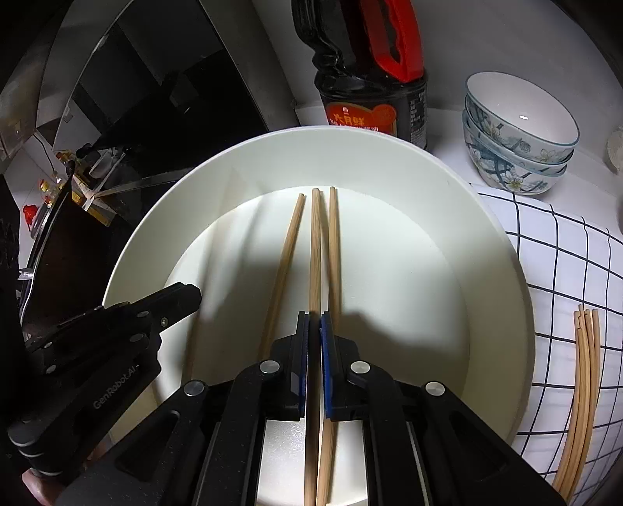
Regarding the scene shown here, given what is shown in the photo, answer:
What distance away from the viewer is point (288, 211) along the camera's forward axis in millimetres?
199

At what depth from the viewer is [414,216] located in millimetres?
158

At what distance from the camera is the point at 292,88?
0.837 feet

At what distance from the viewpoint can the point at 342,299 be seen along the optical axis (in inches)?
6.08

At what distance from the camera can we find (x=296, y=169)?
190 mm

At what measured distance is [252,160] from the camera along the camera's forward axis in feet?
0.610

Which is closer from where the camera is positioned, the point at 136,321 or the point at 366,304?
the point at 136,321

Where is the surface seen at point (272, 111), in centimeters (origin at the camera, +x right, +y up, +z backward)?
(-4.7, 17.8, -23.4)

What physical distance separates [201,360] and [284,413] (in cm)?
12.6

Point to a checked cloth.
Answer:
(564, 253)

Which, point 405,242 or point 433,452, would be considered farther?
point 405,242

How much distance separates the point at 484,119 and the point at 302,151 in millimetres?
152

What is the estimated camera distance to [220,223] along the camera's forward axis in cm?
21.8

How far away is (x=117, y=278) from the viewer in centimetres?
16.1

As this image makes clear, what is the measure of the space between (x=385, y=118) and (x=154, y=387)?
0.977 feet

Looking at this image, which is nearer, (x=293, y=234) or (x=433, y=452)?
(x=433, y=452)

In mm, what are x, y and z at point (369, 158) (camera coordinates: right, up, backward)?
(39, 75, -153)

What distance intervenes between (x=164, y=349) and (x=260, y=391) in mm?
164
